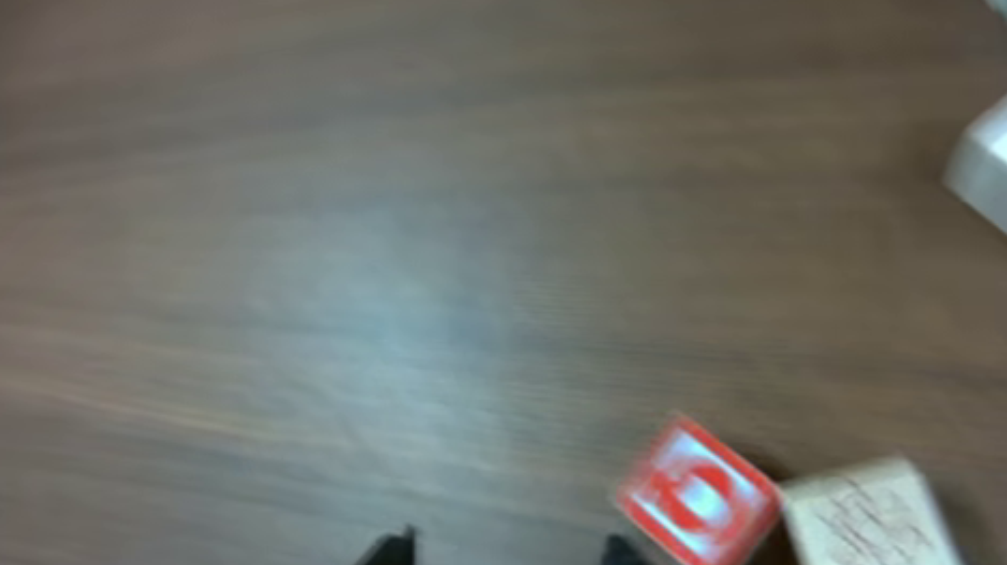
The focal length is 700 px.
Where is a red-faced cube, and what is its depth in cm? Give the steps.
Location: (696, 497)
Endpoints: (664, 546), (738, 454)
Apparent span = sqrt((738 - 664)^2 + (546 - 454)^2) = 118 px
Real span ≈ 2.9 cm
Distance = focal length * real span / apparent span = 700 * 2.9 / 118 = 17.2 cm
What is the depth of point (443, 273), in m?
0.258
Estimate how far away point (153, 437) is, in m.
0.288
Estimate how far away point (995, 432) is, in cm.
18.0
